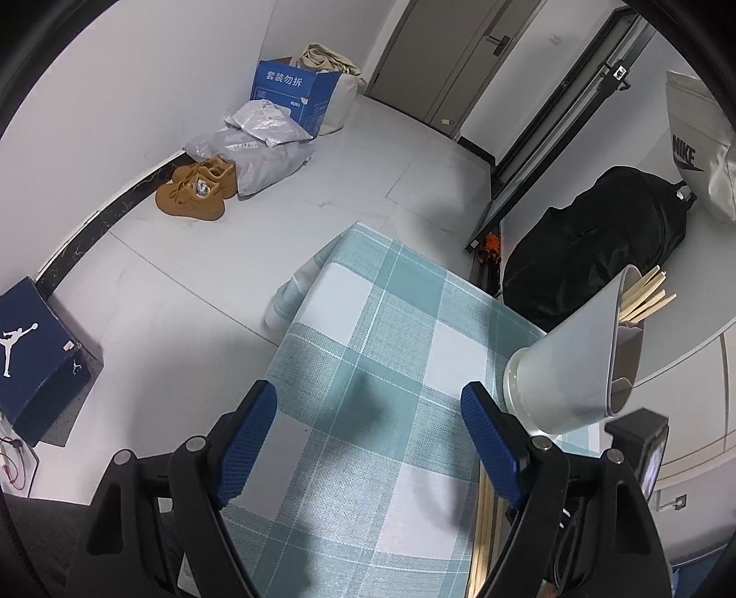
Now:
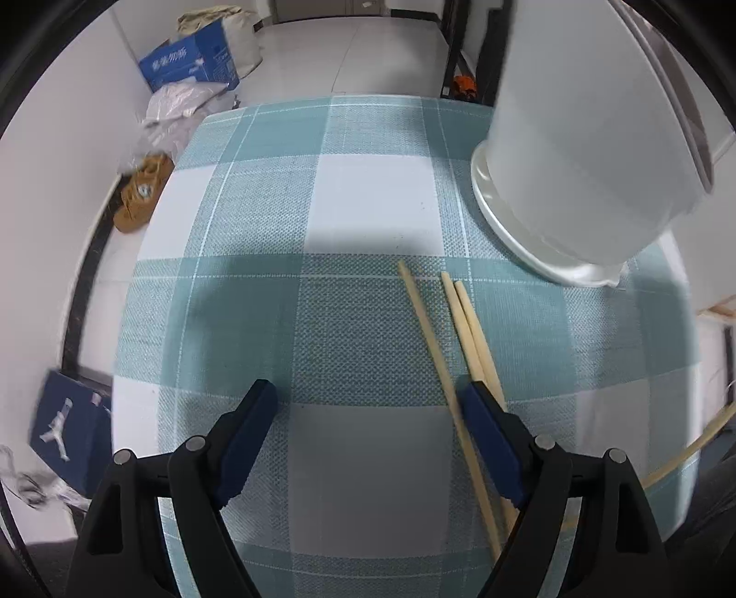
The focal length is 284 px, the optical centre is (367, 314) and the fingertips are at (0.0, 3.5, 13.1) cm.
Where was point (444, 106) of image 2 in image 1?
[501, 310]
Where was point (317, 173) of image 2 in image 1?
[434, 332]
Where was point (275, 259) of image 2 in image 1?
[408, 380]
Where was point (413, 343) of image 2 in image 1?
[461, 448]
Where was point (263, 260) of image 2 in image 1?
[401, 377]
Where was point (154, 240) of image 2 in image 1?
[323, 318]
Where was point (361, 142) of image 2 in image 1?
[457, 320]
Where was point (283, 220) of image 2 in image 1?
[414, 356]
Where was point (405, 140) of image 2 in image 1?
[478, 330]
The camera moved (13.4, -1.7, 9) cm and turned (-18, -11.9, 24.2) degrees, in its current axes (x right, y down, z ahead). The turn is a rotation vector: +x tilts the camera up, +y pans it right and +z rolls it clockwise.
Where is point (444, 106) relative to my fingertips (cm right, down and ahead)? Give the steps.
In image 1: (501, 310)
Lens distortion: large, but it mostly cancels out here
With the camera's turn undone = (501, 310) rotated by (18, 11.9, -24.2) degrees = (560, 128)
Shift in x = 560 − 444 = 116 px
Pixels from centre = 560 − 367 = 193 px
Depth = (focal length × move right − pixels from centre × move ahead) / shift = (284 × 13.4 − 193 × 9) / 116 = (3805.6 − 1737) / 116 = 2068.6 / 116 = 17.8 cm
Right of the camera ≈ 6.2 cm
Down from the camera ≈ -16.9 cm
Offset = (right, down, depth) − fingertips = (6.2, -16.9, 17.8) − (0.0, 3.5, 13.1) = (6.2, -20.4, 4.7) cm
If I closed now, would that point be between the fingertips? no
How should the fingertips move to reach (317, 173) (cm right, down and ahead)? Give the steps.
In image 1: (434, 332)
Lens distortion: large, but it mostly cancels out here
With the camera's turn undone = (434, 332) rotated by (18, 11.9, -24.2) degrees = (486, 195)
Shift in x = 486 − 317 = 169 px
Pixels from centre = 486 − 367 = 119 px
Depth = (focal length × move right − pixels from centre × move ahead) / shift = (284 × 13.4 − 119 × 9) / 169 = (3805.6 − 1071) / 169 = 2734.6 / 169 = 16.2 cm
Right of the camera ≈ -3.2 cm
Down from the camera ≈ -9.0 cm
Offset = (right, down, depth) − fingertips = (-3.2, -9.0, 16.2) − (0.0, 3.5, 13.1) = (-3.2, -12.5, 3.1) cm
If I closed now, would that point be between the fingertips? no
